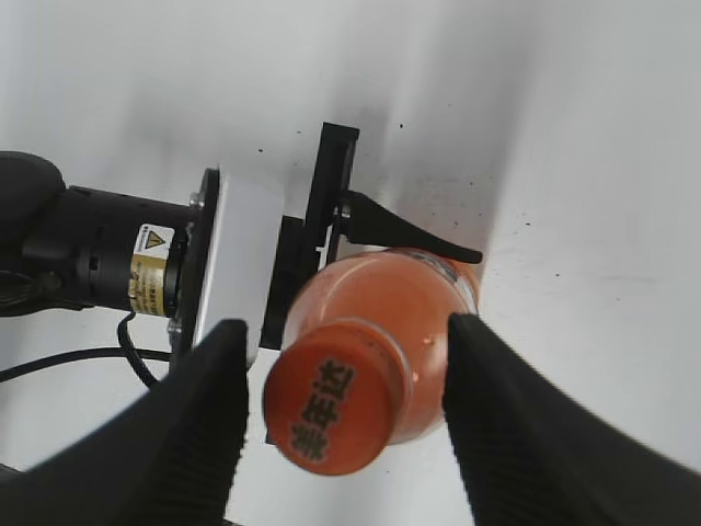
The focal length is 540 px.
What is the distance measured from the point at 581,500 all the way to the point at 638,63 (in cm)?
31.0

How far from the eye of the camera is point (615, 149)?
1.028 feet

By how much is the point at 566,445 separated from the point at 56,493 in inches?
2.47

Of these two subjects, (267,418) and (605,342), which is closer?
(267,418)

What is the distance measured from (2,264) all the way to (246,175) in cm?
12.4

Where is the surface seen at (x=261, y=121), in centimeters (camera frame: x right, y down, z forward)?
(-6.2, -8.3, 36.6)

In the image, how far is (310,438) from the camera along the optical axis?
0.360 feet

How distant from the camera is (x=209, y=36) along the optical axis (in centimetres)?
37.0

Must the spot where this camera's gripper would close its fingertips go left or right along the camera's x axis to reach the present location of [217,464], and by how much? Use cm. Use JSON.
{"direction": "left", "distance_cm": 2.3}

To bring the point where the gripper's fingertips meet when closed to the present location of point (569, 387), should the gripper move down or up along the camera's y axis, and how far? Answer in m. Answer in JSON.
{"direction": "down", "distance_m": 0.063}

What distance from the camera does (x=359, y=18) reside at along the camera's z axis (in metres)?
0.34

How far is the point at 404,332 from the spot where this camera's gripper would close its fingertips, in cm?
2.0

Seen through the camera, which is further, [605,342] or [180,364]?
[605,342]

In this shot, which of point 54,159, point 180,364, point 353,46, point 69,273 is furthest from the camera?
point 54,159

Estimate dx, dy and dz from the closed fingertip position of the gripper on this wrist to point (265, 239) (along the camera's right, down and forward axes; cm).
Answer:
(-2.8, -2.7, 5.7)

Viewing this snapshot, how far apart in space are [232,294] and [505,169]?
0.697 feet

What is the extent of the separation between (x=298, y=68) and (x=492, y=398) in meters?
0.31

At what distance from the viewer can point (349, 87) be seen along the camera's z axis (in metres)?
0.35

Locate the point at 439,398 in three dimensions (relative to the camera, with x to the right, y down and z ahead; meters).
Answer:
(0.023, 0.041, 0.142)

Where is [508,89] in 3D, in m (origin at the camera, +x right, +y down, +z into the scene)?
(0.094, -0.092, 0.325)

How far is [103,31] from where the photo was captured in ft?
1.28

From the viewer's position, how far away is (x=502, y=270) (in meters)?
0.34

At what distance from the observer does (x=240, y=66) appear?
1.201ft

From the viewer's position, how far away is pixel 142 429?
77 mm

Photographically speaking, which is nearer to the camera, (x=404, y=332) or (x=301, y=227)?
(x=404, y=332)

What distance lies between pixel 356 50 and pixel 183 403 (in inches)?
11.92

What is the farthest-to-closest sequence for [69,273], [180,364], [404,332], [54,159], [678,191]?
[54,159], [678,191], [69,273], [404,332], [180,364]
